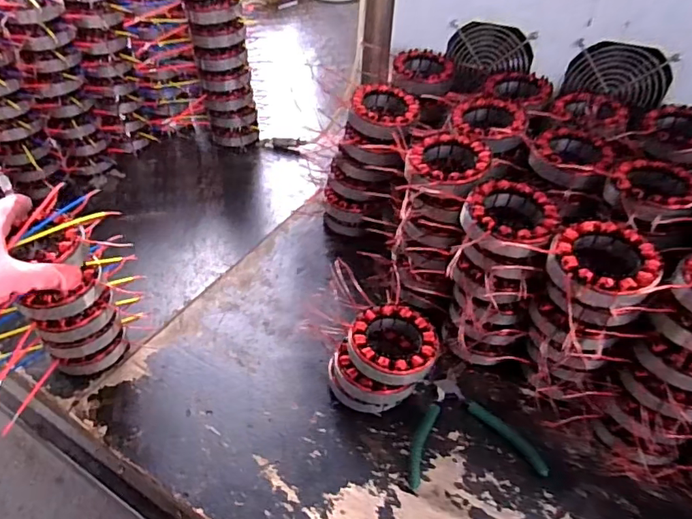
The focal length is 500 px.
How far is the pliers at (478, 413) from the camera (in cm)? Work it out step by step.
Edges: (407, 467), (549, 467)
True size across the line of sight ≈ 15.2 cm
Apparent size = 549 − 407 = 142 px
Depth = focal length × true size / apparent size = 500 × 15.2 / 142 = 53.5 cm
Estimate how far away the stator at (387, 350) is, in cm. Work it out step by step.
Edges: (346, 343), (439, 343)
True size across the line of sight ≈ 9.5 cm
Apparent size = 439 − 346 = 93 px
Depth = focal length × true size / apparent size = 500 × 9.5 / 93 = 51.1 cm
